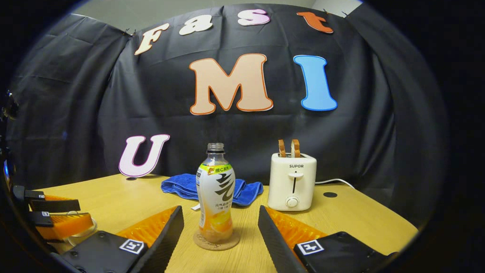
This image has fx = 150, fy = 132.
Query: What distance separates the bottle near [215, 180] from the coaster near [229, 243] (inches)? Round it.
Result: 6 inches
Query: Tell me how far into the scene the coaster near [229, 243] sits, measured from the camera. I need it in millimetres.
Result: 238 millimetres
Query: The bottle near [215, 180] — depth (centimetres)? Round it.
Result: 22 centimetres
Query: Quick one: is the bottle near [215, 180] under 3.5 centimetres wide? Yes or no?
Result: no
